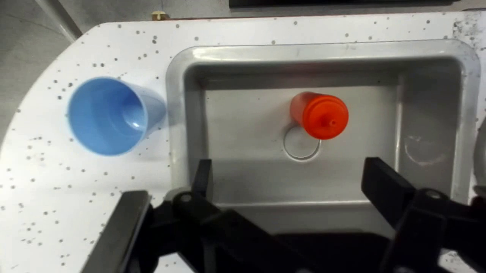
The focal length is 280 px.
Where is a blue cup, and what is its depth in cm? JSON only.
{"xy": [106, 116], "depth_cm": 21.1}
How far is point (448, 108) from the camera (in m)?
0.232
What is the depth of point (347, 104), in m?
0.292
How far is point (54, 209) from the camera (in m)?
0.255
